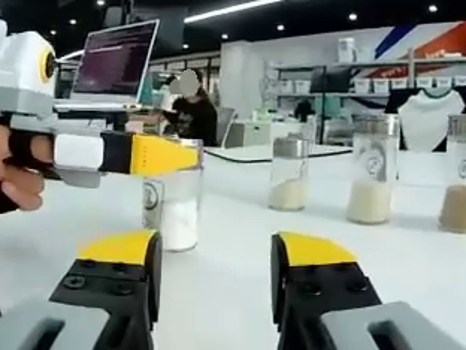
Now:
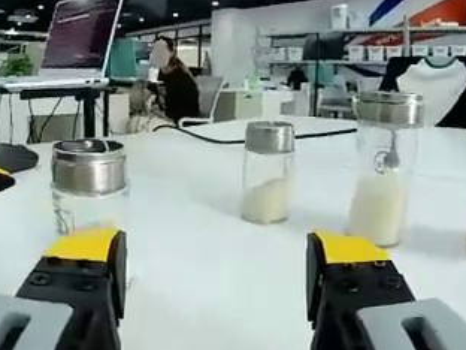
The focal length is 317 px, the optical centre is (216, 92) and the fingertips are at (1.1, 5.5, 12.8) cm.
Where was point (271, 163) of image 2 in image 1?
[291, 167]
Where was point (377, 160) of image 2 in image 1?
[369, 164]
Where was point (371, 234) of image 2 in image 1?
[364, 214]
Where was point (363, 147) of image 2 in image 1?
[360, 152]
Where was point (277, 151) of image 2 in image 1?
[296, 157]
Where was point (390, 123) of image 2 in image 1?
[376, 134]
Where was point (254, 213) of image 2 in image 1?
[277, 203]
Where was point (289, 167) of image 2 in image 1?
[304, 171]
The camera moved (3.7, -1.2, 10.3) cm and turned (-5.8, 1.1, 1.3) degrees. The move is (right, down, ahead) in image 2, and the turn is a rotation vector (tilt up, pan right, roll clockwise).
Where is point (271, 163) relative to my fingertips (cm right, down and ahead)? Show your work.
In image 1: (291, 167)
Lens distortion: small
Corrected for the turn = (291, 167) rotated by (5.8, -1.1, -1.3) degrees = (285, 132)
Disparity in y = 132 - 163 = -31 px
Pixels from centre = 132 - 92 = 40 px
Depth = (focal length * move down - pixels from centre * move ahead) / disparity = (317 * (-1.2) - 40 * 10.3) / (-31) = (-380.4 - 412) / (-31) = -792.4 / (-31) = 25.6 cm
Right of the camera ≈ 4.5 cm
Down from the camera ≈ 5.9 cm
From the fingertips = (right, down, depth) - fingertips = (4.5, 5.9, 25.6) - (1.1, 5.5, 12.8) = (3.4, 0.4, 12.8) cm
Between the fingers? no
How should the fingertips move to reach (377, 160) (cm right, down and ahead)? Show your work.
In image 1: (369, 164)
Lens distortion: too large to triangulate
Depth ≈ 20.7 cm
Right of the camera ≈ 11.8 cm
Down from the camera ≈ 5.0 cm
From the fingertips = (right, down, depth) - fingertips = (11.8, 5.0, 20.7) - (1.1, 5.5, 12.8) = (10.7, -0.5, 7.9) cm
Between the fingers? no
